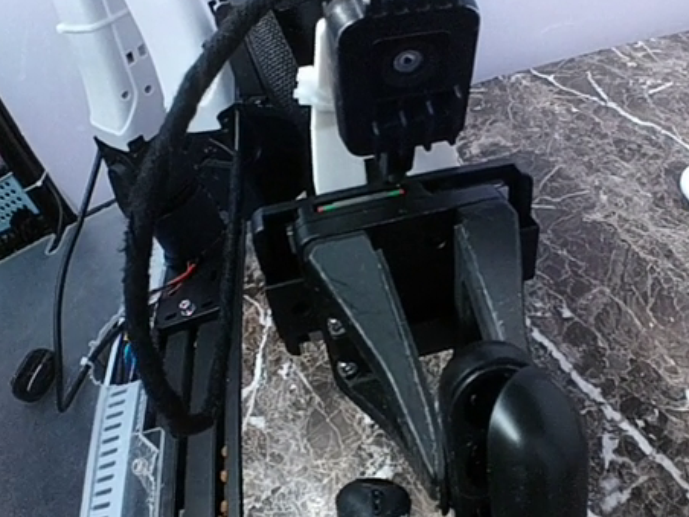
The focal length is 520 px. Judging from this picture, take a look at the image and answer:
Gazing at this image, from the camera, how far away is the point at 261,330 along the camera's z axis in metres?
0.382

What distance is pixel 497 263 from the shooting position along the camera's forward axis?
14.8cm

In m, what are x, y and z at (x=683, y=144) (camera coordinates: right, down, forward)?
(0.296, -0.104, 0.385)

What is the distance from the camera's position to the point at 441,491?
4.60 inches

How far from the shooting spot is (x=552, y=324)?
0.301 meters

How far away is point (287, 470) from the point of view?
0.935 ft

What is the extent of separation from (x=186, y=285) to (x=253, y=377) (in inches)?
5.00

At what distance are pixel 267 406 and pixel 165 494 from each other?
0.089 m

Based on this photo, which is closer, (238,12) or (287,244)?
(238,12)

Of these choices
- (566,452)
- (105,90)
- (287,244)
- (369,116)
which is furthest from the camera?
(105,90)

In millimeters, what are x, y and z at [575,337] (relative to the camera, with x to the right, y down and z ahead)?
(137, 47, 287)

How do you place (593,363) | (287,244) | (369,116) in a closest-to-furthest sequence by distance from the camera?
(369,116), (287,244), (593,363)

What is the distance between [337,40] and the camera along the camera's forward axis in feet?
0.362

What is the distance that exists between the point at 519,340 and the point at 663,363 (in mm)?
181

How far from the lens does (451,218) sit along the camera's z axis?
0.541 feet

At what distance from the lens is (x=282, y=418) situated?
12.38 inches

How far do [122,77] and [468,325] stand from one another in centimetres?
29.5

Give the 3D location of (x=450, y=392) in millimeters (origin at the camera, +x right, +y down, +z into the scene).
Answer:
(22, 28, 106)

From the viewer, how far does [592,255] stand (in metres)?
0.330

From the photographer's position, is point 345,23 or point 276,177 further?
point 276,177

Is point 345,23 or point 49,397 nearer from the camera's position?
point 345,23

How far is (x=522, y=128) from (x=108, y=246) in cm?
46.7

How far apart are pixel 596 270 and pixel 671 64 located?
1.180ft
